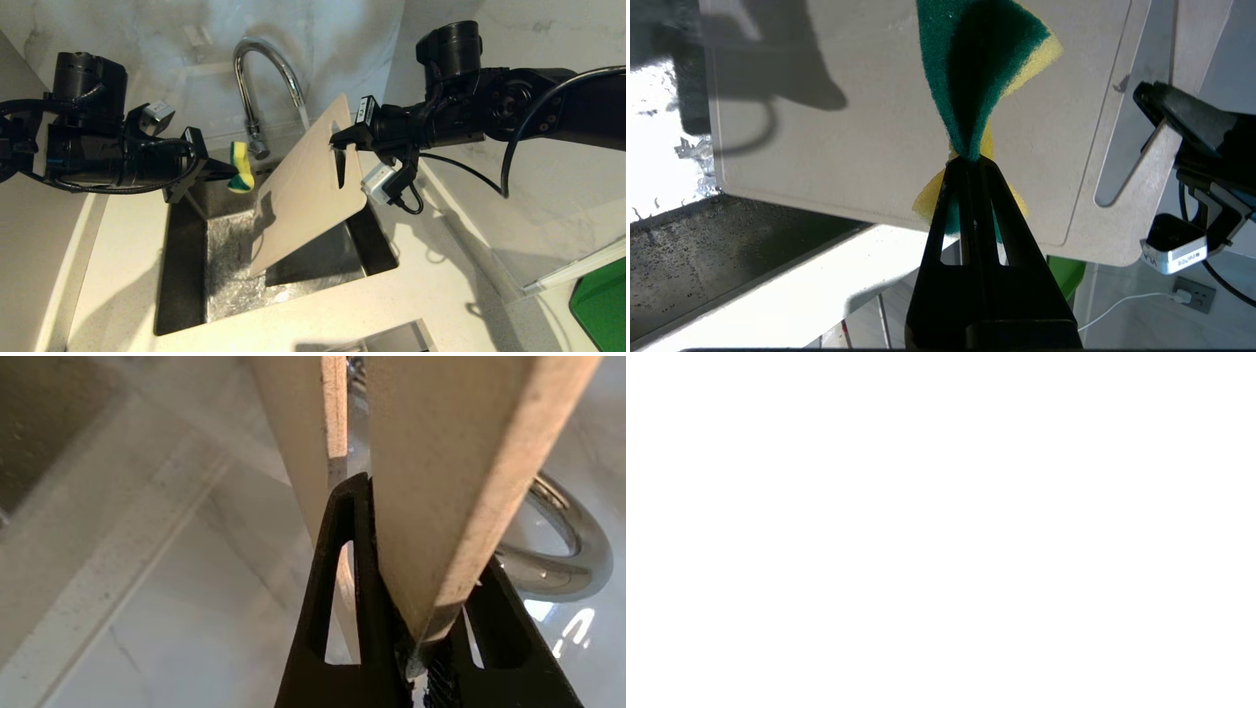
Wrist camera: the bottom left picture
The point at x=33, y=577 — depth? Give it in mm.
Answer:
Looks like 429mm.
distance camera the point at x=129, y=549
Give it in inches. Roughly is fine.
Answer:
Looks like 19in.
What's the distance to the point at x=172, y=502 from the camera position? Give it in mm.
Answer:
The point at x=172, y=502 sits about 486mm away.
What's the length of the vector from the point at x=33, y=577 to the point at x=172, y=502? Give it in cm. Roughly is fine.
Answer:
It comes to 12cm.
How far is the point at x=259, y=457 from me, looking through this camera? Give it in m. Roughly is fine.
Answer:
I'd say 0.49m.
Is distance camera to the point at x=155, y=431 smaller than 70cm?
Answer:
yes
